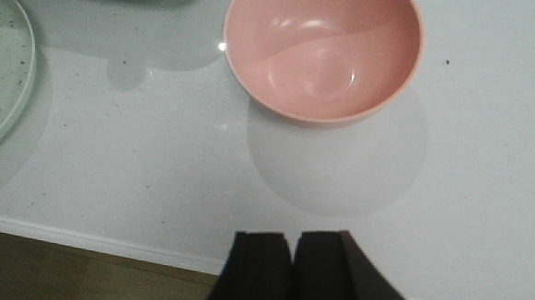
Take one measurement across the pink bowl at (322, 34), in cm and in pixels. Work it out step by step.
True span ≈ 13.4 cm
Edges: (224, 37), (421, 37)
Apparent span = 421 - 224 = 197 px
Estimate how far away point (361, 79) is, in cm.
33.7
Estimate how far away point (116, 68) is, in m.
0.365
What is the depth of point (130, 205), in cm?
32.6
